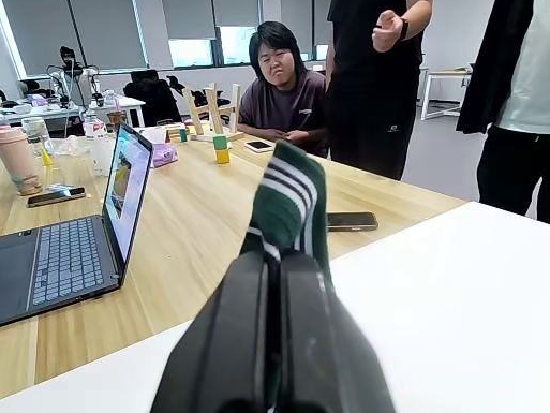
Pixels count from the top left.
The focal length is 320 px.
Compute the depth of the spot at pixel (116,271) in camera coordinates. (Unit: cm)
50.7
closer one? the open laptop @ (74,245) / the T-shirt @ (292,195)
T-shirt
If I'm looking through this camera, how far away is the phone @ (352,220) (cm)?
64.8
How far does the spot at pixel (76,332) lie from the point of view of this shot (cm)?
40.6
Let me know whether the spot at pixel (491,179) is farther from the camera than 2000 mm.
No
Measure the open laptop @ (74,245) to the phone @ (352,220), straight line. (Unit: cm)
52.5
